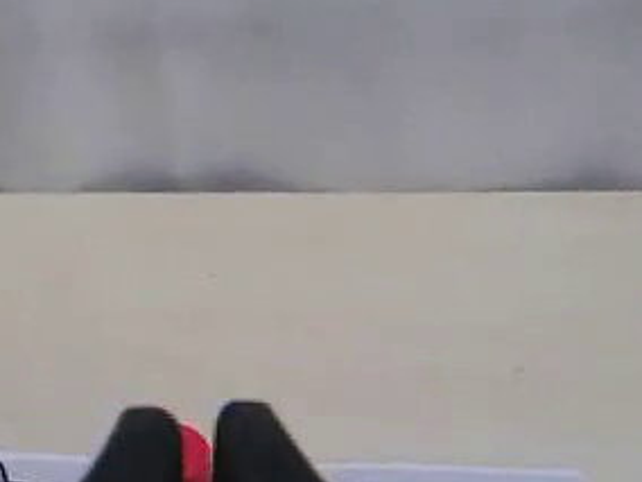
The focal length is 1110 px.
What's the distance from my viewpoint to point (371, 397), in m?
0.560 meters
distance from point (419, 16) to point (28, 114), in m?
0.250 meters
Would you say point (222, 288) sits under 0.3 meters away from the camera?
No
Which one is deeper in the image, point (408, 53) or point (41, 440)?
Point (408, 53)
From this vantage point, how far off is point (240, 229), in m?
0.682 meters
